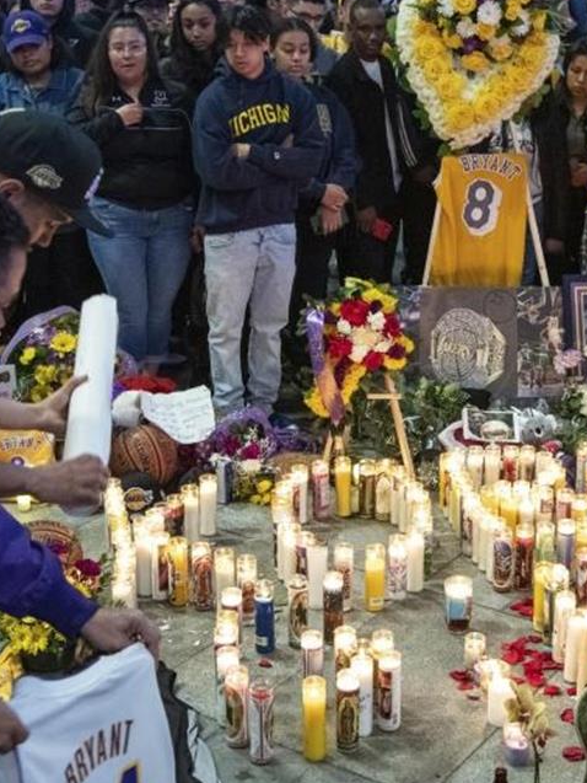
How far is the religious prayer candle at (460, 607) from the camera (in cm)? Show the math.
Endpoints: (458, 574), (458, 632)
True span ≈ 19.5 cm
Span in pixels = 632 − 574 = 58 px
Focal length ≈ 1310 px
Depth = focal length × true span / span in pixels = 1310 × 19.5 / 58 = 440.4 cm
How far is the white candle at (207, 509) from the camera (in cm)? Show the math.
Endpoints: (208, 474), (208, 537)
True span ≈ 24.4 cm
Span in pixels = 537 − 474 = 63 px
Depth = focal length × true span / span in pixels = 1310 × 24.4 / 63 = 507.4 cm
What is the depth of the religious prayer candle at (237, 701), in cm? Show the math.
Endpoints: (236, 665), (234, 748)
True span ≈ 23.8 cm
Span in pixels = √((236 − 234)² + (748 − 665)²) = 83 px
Depth = focal length × true span / span in pixels = 1310 × 23.8 / 83 = 375.6 cm
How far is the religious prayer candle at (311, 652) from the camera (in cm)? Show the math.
Endpoints: (311, 628), (314, 675)
True span ≈ 14.1 cm
Span in pixels = √((314 − 311)² + (675 − 628)²) = 47 px
Depth = focal length × true span / span in pixels = 1310 × 14.1 / 47 = 393.0 cm
